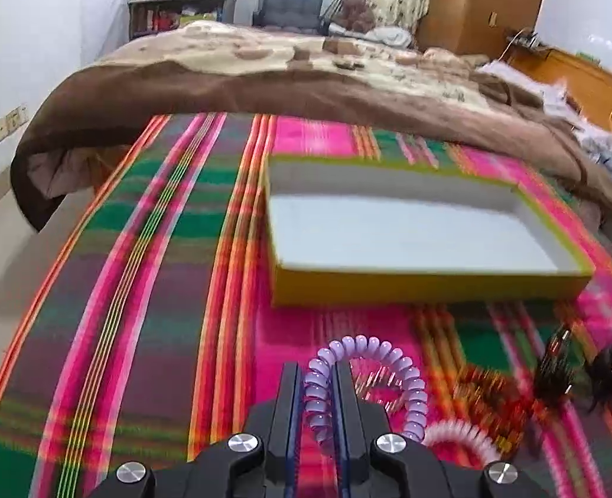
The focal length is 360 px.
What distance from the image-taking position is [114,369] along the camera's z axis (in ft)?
0.549

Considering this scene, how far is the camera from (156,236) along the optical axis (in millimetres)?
254

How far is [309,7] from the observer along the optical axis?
7.680ft

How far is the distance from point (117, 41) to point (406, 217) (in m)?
2.583

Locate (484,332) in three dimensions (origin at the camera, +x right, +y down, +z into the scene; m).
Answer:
(0.122, 0.056, 0.224)

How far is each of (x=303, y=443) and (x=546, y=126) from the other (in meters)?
1.369

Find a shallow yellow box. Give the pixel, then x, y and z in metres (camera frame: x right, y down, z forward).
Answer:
[426, 287], at (0.077, 0.024, 0.223)

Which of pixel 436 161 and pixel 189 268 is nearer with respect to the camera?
pixel 189 268

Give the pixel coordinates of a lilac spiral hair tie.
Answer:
(396, 367)

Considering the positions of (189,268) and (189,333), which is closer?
(189,333)

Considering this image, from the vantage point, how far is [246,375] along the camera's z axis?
179mm

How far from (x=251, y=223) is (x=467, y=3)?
2.387 m

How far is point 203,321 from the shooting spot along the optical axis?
202 mm

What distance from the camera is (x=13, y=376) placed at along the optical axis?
145mm

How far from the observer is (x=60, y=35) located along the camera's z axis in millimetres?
1310

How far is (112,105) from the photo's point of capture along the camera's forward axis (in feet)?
2.149

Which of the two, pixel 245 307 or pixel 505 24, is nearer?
pixel 245 307

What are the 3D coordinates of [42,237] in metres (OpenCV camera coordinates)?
(-0.874, -0.057, 0.977)

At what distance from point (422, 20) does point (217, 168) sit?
2912mm
